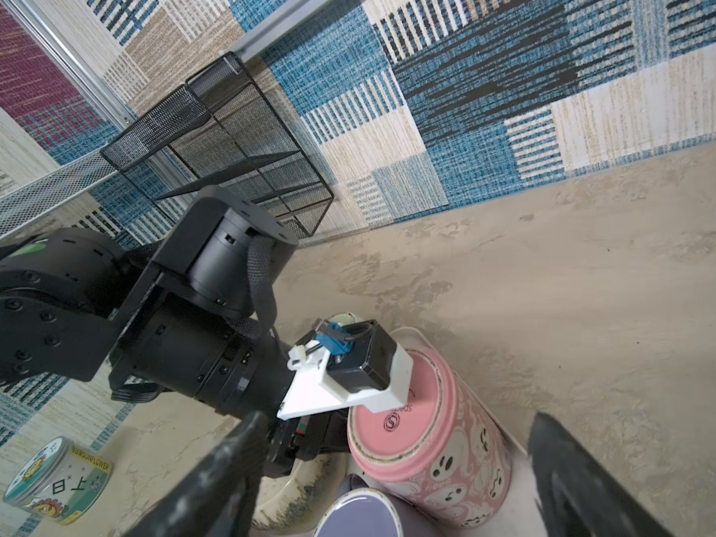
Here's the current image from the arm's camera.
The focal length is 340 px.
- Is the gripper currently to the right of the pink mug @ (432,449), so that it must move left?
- nope
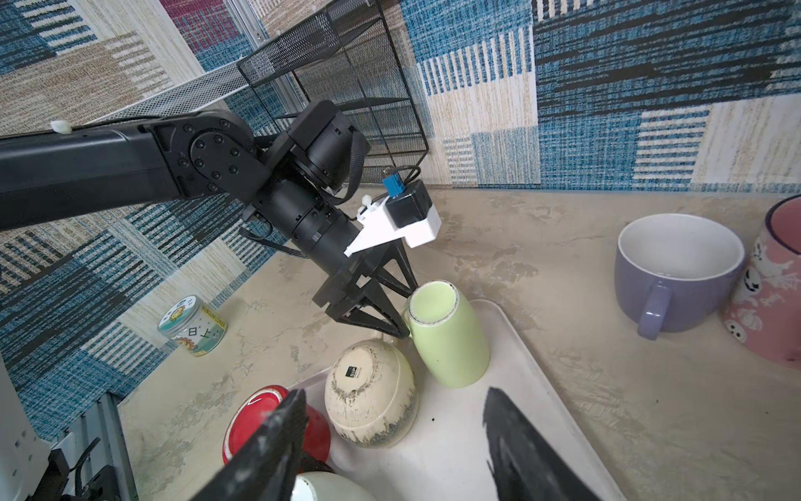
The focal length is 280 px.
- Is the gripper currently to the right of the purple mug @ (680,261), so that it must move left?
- nope
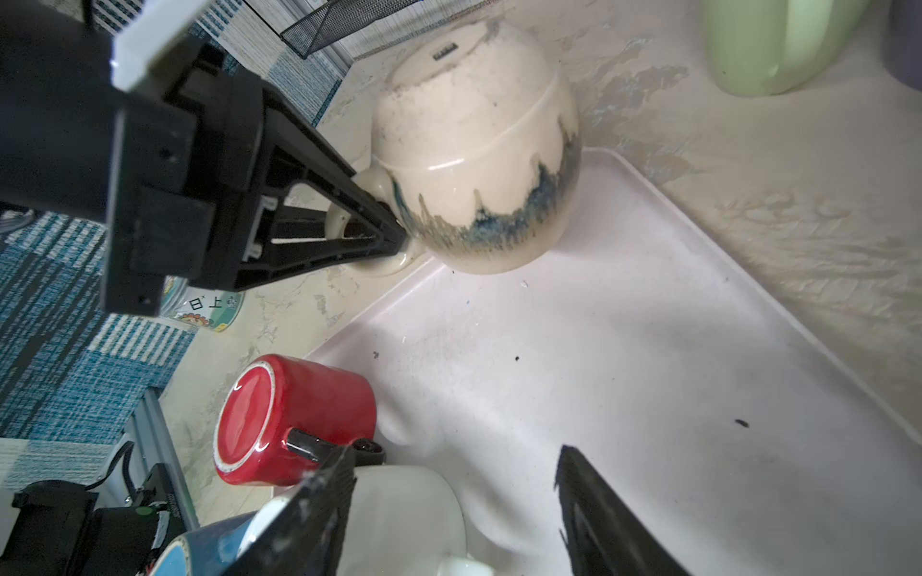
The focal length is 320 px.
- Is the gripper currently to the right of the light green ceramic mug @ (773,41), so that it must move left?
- nope
